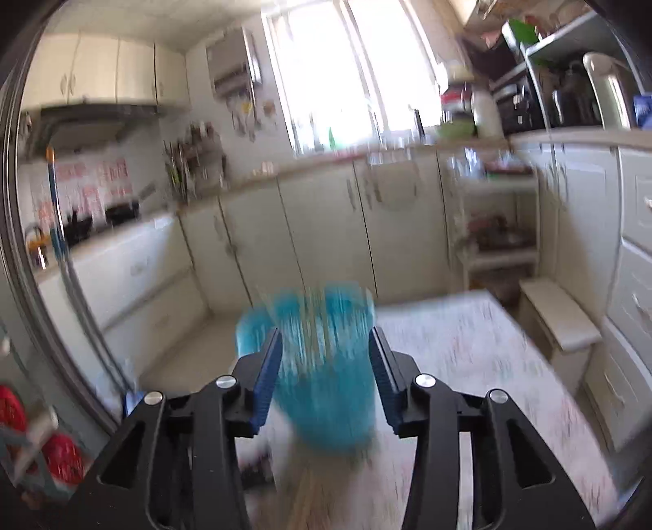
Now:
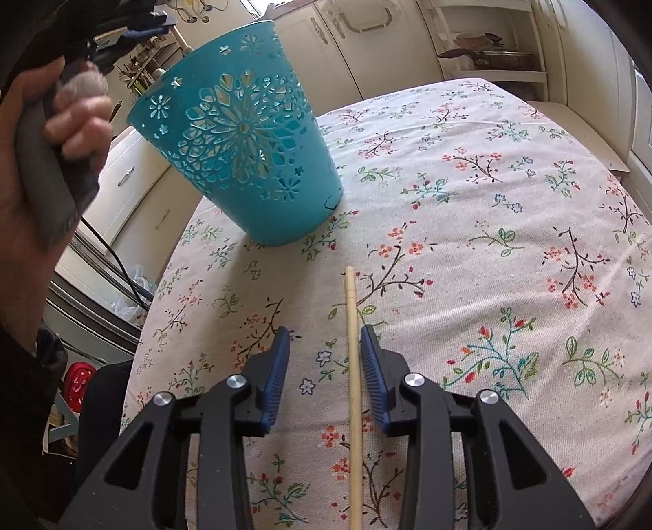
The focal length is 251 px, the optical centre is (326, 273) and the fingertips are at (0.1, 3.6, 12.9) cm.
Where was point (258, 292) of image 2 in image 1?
[305, 486]
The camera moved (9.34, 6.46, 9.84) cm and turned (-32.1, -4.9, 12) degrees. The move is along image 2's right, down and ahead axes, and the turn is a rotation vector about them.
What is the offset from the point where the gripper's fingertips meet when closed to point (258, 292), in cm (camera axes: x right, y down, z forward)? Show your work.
In image 1: (305, 486)
Lens distortion: too large to triangulate
Estimated depth ≈ 18.6 cm
Right of the camera ≈ -5.2 cm
Down from the camera ≈ 1.4 cm
From the fingertips = (right, down, depth) - fingertips = (-5.2, 1.4, 18.6) - (0.1, 3.6, 12.9) = (-5.3, -2.2, 5.7) cm
Would closing now pinch that exact spot? no
